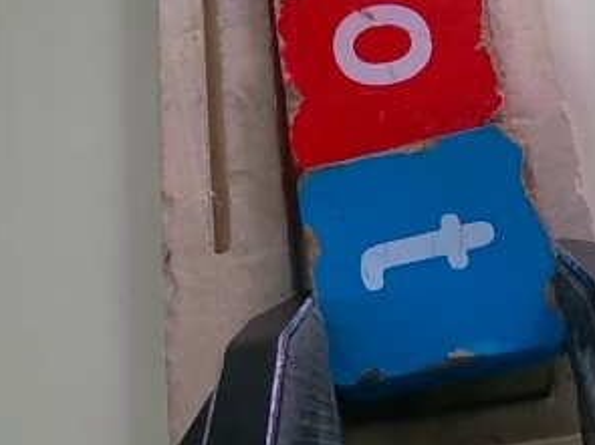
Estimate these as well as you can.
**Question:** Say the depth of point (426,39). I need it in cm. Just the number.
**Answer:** 11.1

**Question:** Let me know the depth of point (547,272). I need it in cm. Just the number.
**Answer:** 9.3

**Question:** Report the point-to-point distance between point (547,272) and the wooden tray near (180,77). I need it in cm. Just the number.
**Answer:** 6.0

